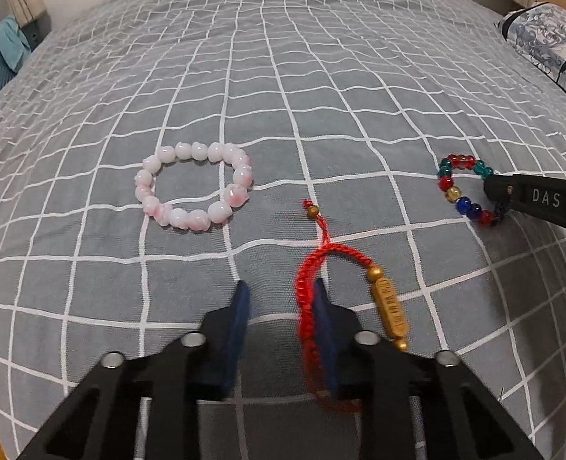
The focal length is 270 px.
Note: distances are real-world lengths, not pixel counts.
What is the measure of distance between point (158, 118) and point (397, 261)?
20.2cm

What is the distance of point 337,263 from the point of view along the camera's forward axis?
12.4 cm

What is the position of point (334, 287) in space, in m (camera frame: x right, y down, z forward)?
(0.023, 0.026, 0.118)

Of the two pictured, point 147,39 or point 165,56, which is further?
point 147,39

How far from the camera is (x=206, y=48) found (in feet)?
0.99

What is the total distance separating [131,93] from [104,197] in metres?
0.15

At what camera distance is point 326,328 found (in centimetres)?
8.5

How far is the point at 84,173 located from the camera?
0.523 feet

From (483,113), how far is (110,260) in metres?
0.35

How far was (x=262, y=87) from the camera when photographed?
21.5 cm

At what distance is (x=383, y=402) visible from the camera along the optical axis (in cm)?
5.2

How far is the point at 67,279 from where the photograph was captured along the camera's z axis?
11.8cm

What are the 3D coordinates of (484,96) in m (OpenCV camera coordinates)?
(0.256, -0.167, 0.240)

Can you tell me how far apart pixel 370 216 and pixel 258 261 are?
62mm

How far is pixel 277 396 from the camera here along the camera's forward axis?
0.315 feet

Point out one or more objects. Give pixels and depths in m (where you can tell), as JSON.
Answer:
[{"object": "grey checked bedspread", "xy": [281, 69], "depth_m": 0.240}, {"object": "woven red string bracelet", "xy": [316, 263]}]

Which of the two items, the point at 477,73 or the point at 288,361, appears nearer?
the point at 288,361
